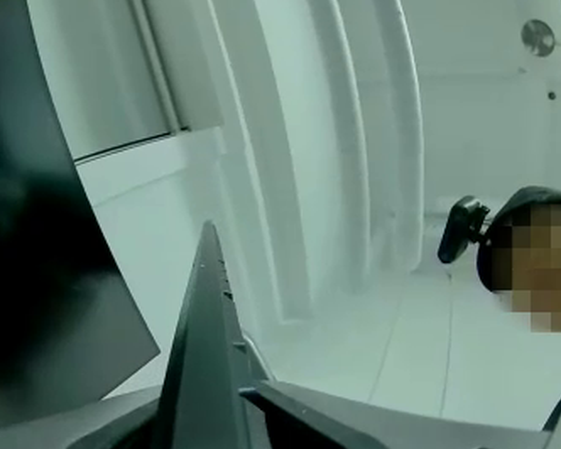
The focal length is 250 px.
In this image, the depth of the point at (169, 299) is roughly 690 mm.
Measured from the camera, the point at (32, 108) is 207 mm away.
The picture puts the point at (73, 191) at a depth of 269 mm.
The z-distance from the camera to the point at (38, 173) is 223 mm.
